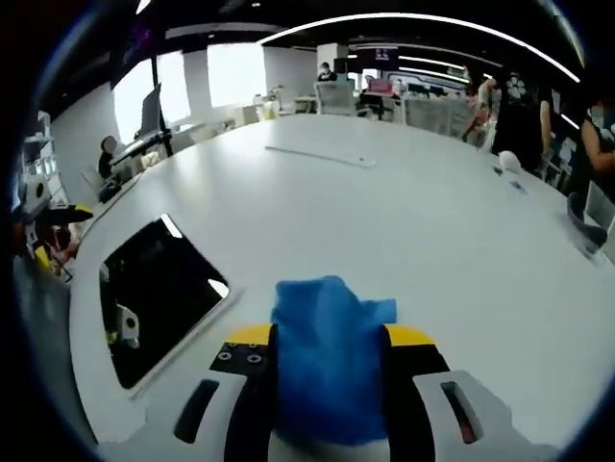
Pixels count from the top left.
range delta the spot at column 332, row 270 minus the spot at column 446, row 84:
-3130 millimetres
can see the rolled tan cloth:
false
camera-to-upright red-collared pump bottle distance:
not visible
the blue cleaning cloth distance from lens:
99 millimetres
